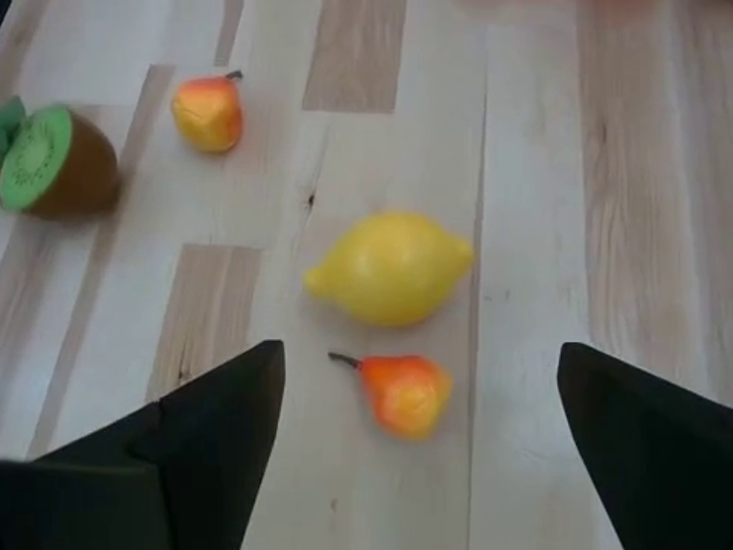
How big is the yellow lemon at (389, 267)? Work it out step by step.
Real size ≈ 4.5 cm
Endpoints: (341, 237), (443, 302)
Apparent size = √((443 − 341)² + (302 − 237)²) = 121 px
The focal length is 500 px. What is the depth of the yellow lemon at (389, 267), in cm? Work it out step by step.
Distance from the camera = focal length × real size ÷ apparent size = 500 × 4.5 ÷ 121 = 18.6 cm
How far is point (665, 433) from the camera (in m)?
0.07
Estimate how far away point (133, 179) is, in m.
0.24
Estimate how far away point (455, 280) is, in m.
0.19
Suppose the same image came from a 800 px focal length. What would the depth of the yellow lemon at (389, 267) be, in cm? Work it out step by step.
Distance from the camera = focal length × real size ÷ apparent size = 800 × 4.5 ÷ 121 = 29.8 cm
